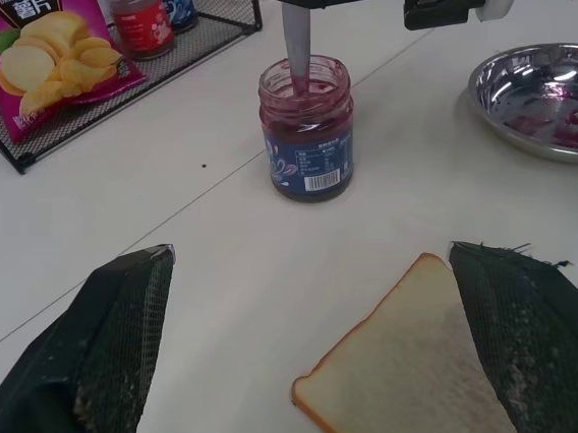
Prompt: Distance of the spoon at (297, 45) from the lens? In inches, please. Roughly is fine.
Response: ~9 inches.

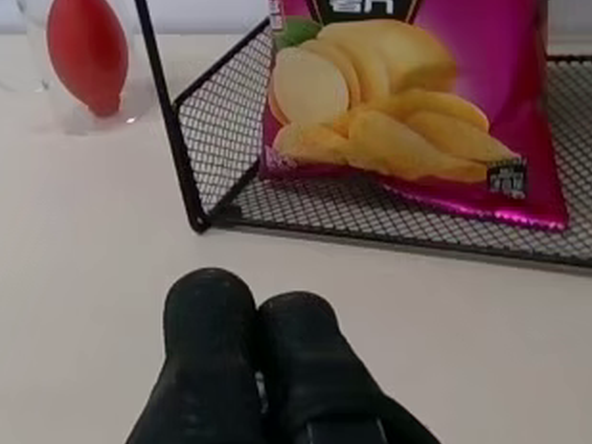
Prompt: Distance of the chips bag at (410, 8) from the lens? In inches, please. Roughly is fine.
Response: ~11 inches.

